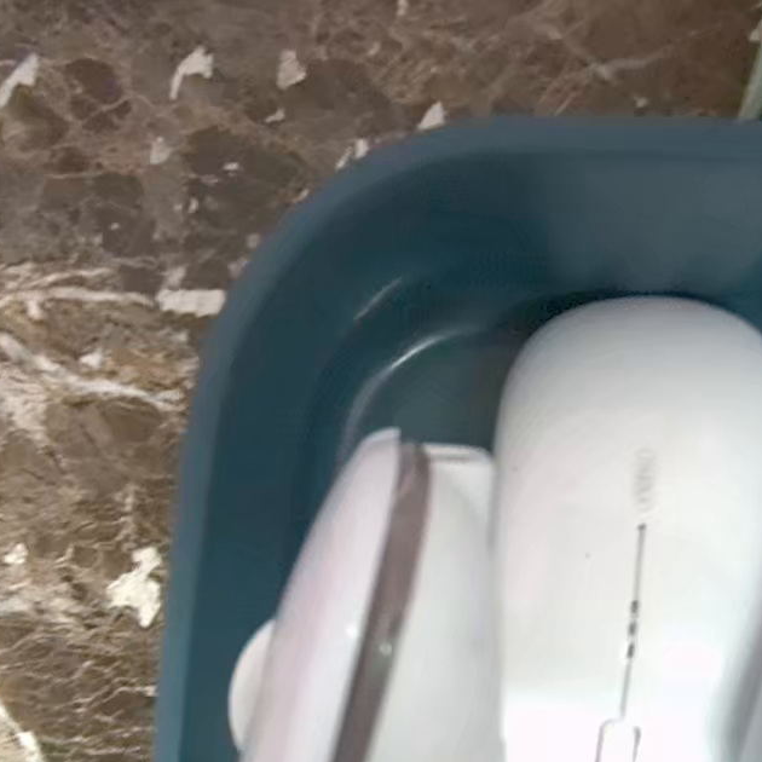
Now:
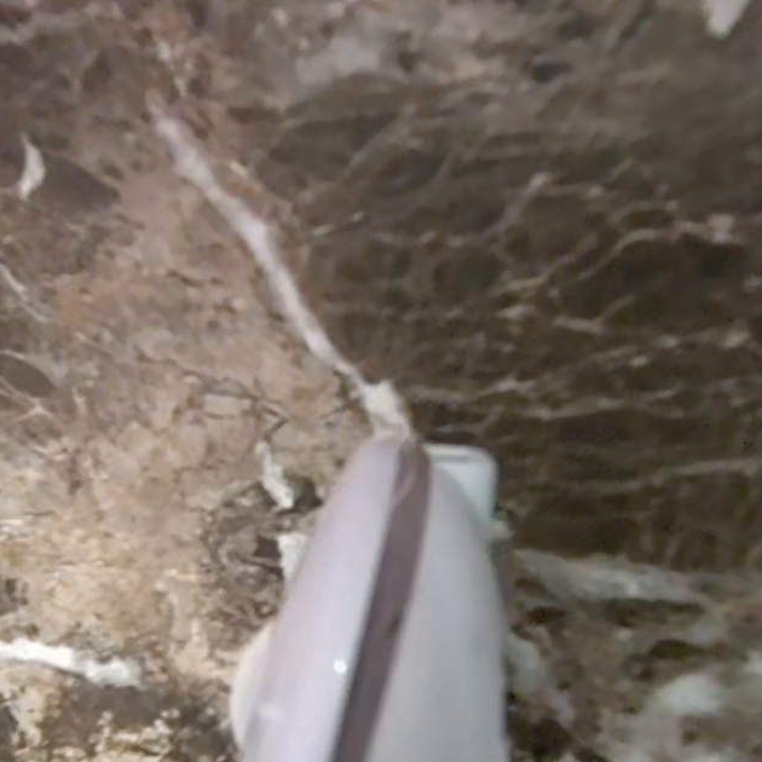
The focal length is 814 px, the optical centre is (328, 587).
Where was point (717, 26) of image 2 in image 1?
[146, 623]
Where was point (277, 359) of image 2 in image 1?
out of view
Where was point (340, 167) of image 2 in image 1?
[13, 643]
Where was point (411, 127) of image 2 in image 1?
[42, 634]
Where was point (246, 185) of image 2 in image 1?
out of view
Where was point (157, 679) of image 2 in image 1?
out of view
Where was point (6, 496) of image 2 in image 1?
out of view
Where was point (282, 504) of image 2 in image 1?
out of view
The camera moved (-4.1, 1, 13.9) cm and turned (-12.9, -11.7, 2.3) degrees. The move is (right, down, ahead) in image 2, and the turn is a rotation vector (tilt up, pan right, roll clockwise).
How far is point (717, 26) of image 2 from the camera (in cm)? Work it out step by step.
In image 1: (146, 623)
Lens distortion: small, but non-square pixels can throw off triangulation
Estimated depth: about 7.6 cm
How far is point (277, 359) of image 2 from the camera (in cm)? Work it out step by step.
In image 1: out of view, so can't triangulate
Estimated depth: about 10.3 cm
